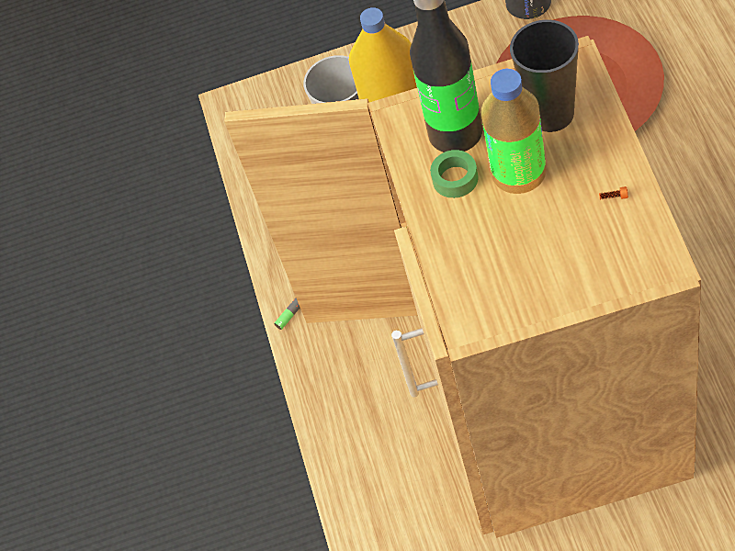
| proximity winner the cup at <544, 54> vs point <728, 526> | the cup at <544, 54> |
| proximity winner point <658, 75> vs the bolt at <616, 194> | the bolt at <616, 194> |
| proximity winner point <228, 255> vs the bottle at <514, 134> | the bottle at <514, 134> |
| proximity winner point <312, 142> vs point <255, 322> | point <312, 142> |
